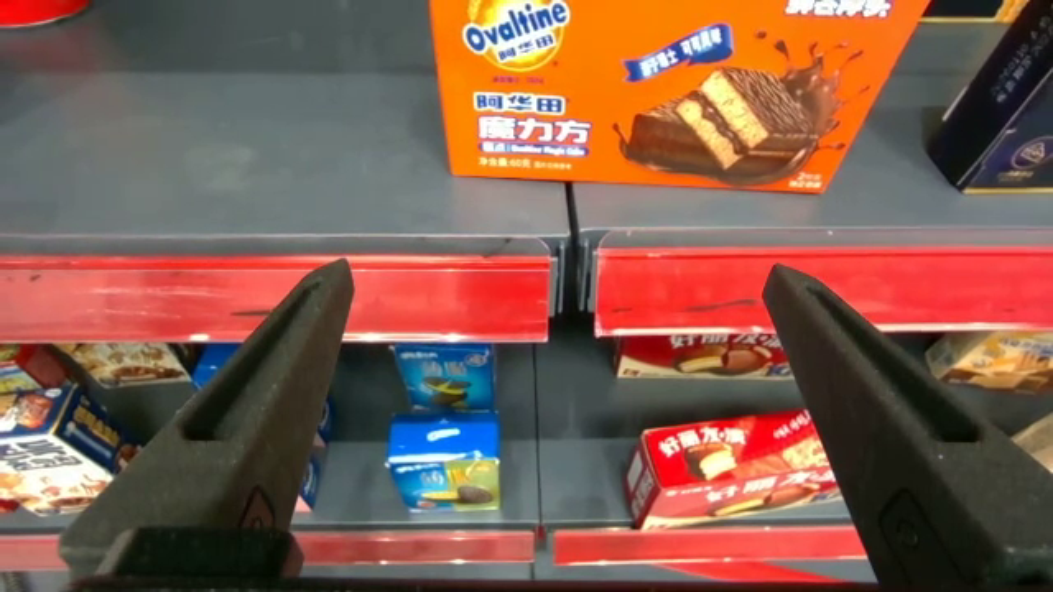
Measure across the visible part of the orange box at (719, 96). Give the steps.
Actual span ≈ 17.0 cm
Endpoints: (441, 96), (876, 96)
Apparent span = 876 - 441 = 435 px
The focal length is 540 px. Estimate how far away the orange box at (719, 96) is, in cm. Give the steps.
Depth = focal length · actual span / apparent span = 540 · 17.0 / 435 = 21.1 cm
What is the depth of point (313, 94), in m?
0.300
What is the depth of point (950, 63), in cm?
31.8
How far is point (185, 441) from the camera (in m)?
0.074
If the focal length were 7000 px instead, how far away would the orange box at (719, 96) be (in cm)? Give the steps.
Depth = focal length · actual span / apparent span = 7000 · 17.0 / 435 = 273.6 cm
